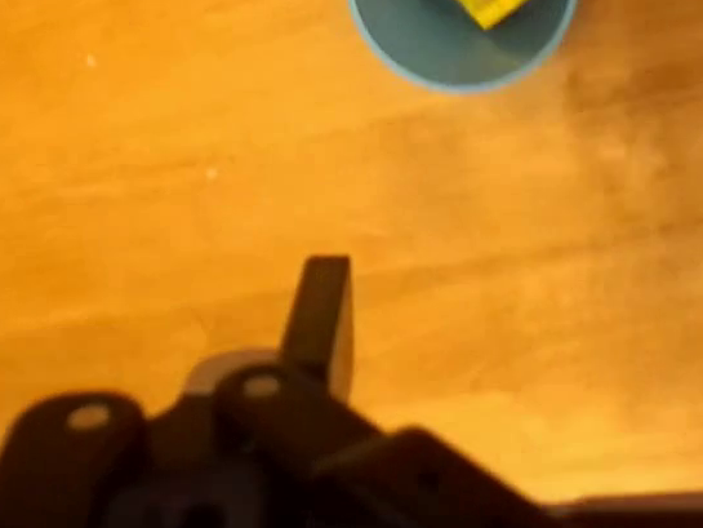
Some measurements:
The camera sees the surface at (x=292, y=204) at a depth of 49.4 cm.
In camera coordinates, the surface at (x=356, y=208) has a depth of 48.3 cm.
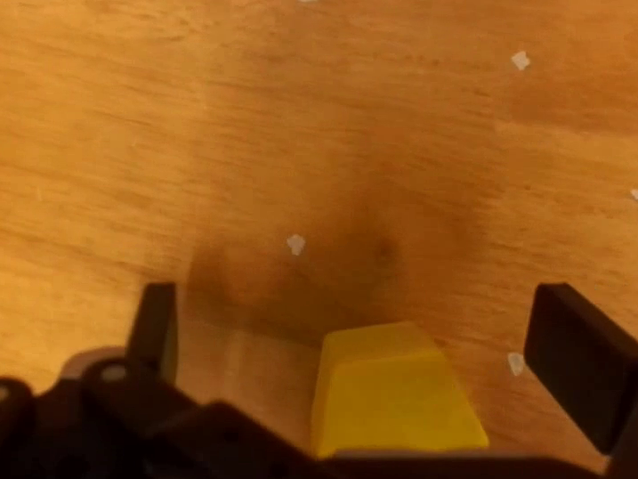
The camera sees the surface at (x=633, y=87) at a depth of 21.0 cm.
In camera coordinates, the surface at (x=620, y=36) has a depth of 20.9 cm.
